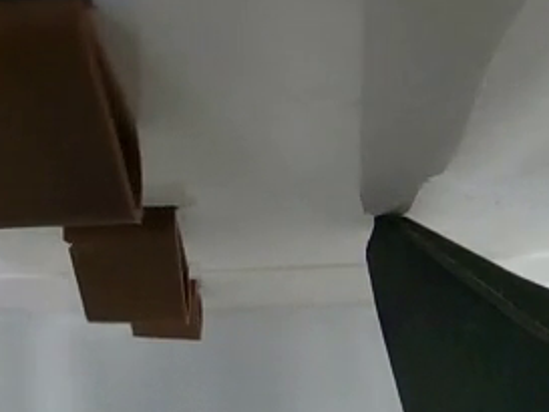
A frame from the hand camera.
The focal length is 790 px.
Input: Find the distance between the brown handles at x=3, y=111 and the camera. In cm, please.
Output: 8.0 cm.
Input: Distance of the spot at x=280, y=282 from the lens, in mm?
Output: Depth: 212 mm.
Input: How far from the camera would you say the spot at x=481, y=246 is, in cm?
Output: Close to 17.5 cm.
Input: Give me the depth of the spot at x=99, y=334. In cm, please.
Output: I'd estimate 26.0 cm.
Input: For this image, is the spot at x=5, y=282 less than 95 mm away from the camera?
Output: nope
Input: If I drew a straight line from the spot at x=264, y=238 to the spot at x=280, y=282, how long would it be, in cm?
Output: Around 5.0 cm.
